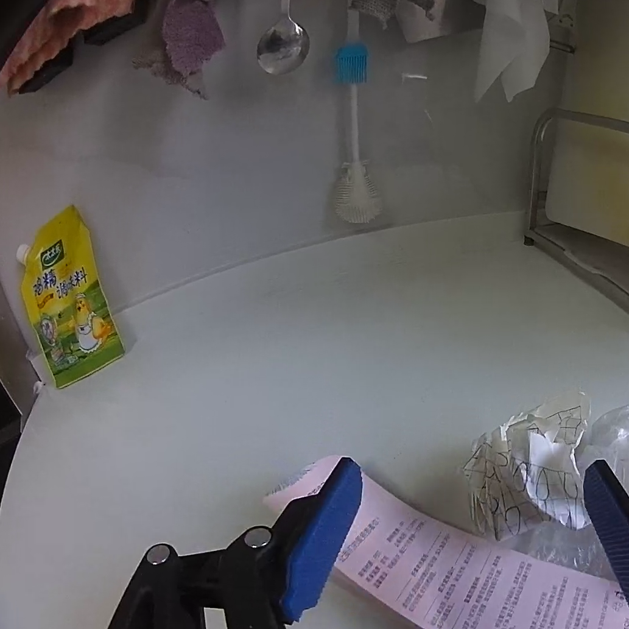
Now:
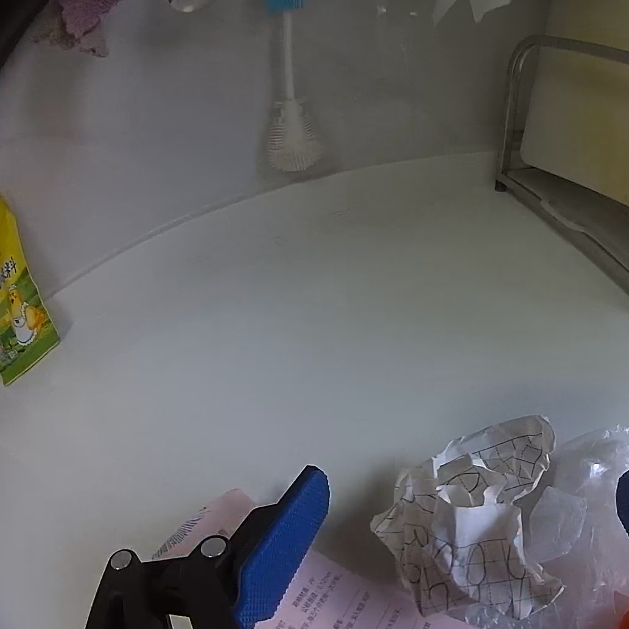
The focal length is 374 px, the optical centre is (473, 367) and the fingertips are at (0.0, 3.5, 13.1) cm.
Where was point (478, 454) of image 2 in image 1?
[535, 419]
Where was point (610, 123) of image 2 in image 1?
[615, 182]
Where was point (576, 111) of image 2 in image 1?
[589, 173]
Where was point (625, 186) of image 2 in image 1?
out of view
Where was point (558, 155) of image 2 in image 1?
[576, 210]
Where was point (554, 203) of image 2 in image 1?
[574, 252]
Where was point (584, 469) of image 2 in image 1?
[613, 433]
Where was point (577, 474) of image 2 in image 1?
[608, 436]
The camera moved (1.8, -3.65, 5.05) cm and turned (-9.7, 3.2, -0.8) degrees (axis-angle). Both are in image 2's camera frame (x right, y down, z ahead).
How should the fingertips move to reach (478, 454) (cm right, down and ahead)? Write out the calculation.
In image 1: (535, 419)
Lens distortion: small
Without the rotation = (535, 419) rotated by (9.7, -3.2, 0.8) degrees = (513, 356)
Parallax in y = 356 − 454 = -98 px
Pixels from centre = 356 − 367 = -11 px
Depth = (focal length × move down − pixels from centre × move ahead) / parallax = (374 × (-3.65) − (-11) × 5.05) / (-98) = (-1365.1 − (-55.55)) / (-98) = -1309.55 / (-98) = 13.4 cm
Right of the camera = (x − centre x) × depth / focal length = (478 − 473) × 13.4 / 374 = 0.2 cm
Down from the camera = (y − centre y) × depth / focal length = (454 − 367) × 13.4 / 374 = 3.1 cm
Offset = (right, down, depth) − fingertips = (0.2, 3.1, 13.4) − (0.0, 3.5, 13.1) = (0.2, -0.4, 0.3) cm
Would the fingertips close on that exact spot? yes
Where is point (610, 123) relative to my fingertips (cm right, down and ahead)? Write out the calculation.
In image 1: (615, 182)
Lens distortion: too large to triangulate
Depth ≈ 21.0 cm
Right of the camera ≈ 9.7 cm
Down from the camera ≈ -17.2 cm
Offset = (right, down, depth) − fingertips = (9.7, -17.2, 21.0) − (0.0, 3.5, 13.1) = (9.7, -20.7, 7.9) cm
Would the fingertips close on that exact spot? no
